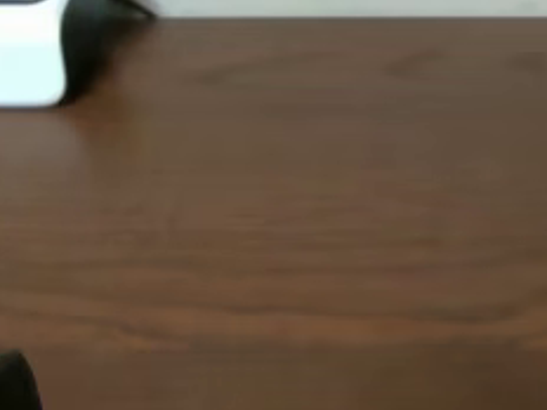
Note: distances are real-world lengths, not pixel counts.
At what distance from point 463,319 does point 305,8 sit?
347 mm

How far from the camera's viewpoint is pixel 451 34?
561mm

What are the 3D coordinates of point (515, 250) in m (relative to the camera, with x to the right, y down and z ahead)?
(0.116, 0.023, 0.357)

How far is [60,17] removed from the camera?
1.599 feet

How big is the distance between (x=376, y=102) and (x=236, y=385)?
0.764 ft

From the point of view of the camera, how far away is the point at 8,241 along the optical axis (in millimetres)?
404

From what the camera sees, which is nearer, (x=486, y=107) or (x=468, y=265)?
(x=468, y=265)

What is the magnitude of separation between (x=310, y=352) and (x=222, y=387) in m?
0.037

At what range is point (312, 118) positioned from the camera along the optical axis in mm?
475

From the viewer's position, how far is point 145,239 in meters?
0.394

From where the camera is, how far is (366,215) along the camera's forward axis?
0.392 metres

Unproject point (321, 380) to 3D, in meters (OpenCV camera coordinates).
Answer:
(0.020, 0.069, 0.309)

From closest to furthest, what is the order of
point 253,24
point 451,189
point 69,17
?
point 451,189, point 69,17, point 253,24

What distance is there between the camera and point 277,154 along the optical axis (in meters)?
0.445

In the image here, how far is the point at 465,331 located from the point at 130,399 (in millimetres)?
135

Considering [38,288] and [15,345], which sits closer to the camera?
[15,345]

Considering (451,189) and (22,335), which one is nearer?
(22,335)

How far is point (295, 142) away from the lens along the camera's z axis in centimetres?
45.3

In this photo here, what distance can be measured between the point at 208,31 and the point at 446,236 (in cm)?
30.1

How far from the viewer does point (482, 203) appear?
389mm

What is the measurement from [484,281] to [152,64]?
31.0 cm

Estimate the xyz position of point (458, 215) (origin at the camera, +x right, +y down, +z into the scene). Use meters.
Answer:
(0.095, 0.006, 0.383)

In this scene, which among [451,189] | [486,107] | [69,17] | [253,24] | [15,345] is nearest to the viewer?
[15,345]
